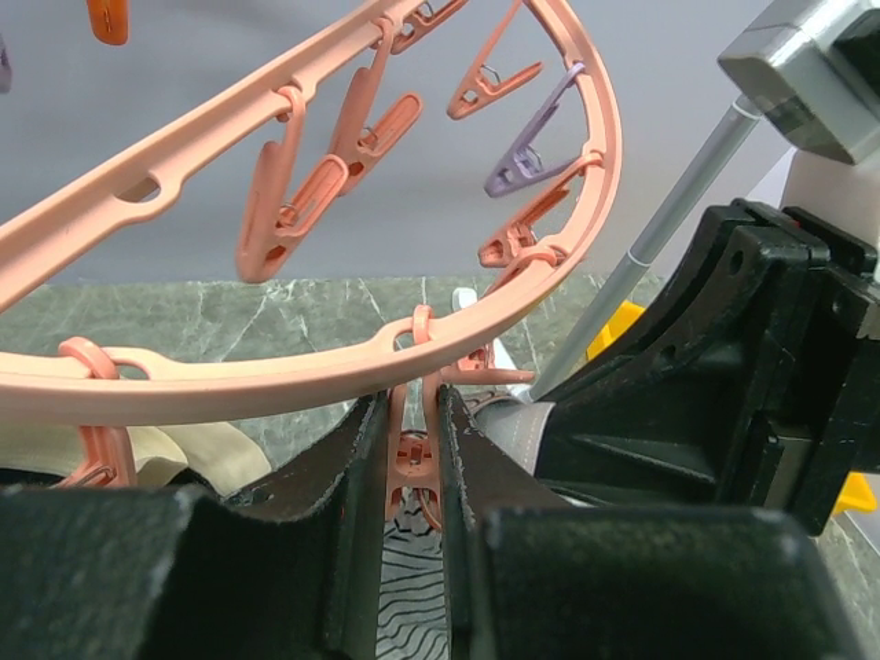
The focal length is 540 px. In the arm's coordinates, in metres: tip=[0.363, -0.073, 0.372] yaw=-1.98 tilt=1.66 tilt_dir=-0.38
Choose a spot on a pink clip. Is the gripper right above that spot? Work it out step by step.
Pink clip: pixel (107, 466)
Spot straight below the gripper: (416, 397)
Error right in the picture ≈ -0.070 m
Error up in the picture ≈ -0.027 m
Picture right, in the arm's axes = (cos(yaw), sin(yaw)) = (cos(-1.98), sin(-1.98)) = (-0.398, -0.917)
Picture up, in the arm's axes = (-sin(yaw), cos(yaw)) = (0.917, -0.398)
Move = error right × picture right + error up × picture up = -0.070 × (-0.398, -0.917) + (-0.027) × (0.917, -0.398) = (0.003, 0.075) m
New position = tip + move = (0.363, -0.073) + (0.003, 0.075) = (0.366, 0.002) m
Length of the move = √(0.003² + 0.075²) = 0.075 m
Lined up (within 0.02 m)? 0.075 ≥ 0.02, so no
